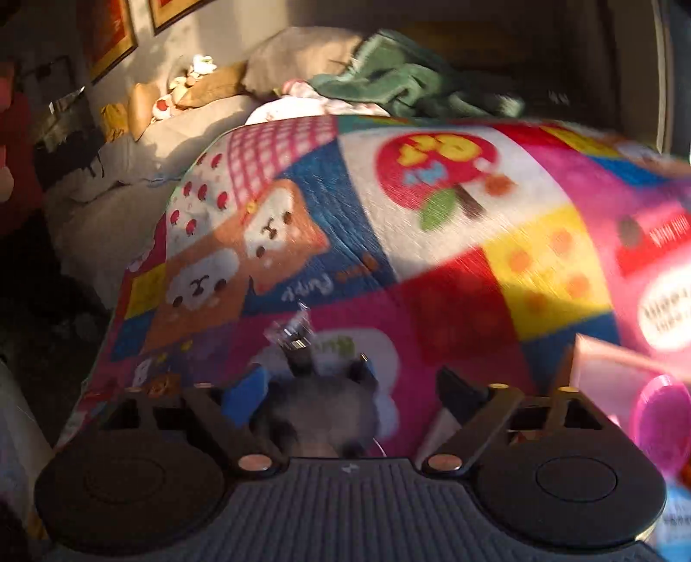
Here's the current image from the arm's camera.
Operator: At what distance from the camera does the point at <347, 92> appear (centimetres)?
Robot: 64.6 cm from the camera.
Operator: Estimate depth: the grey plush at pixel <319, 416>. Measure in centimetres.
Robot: About 18.8 cm from the camera.
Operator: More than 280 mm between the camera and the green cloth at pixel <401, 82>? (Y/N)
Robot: Y.
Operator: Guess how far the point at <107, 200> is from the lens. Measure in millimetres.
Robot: 1183 mm.
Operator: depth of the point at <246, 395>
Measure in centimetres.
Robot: The point at <246, 395> sits about 10.6 cm away.
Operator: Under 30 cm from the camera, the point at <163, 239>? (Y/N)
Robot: N.
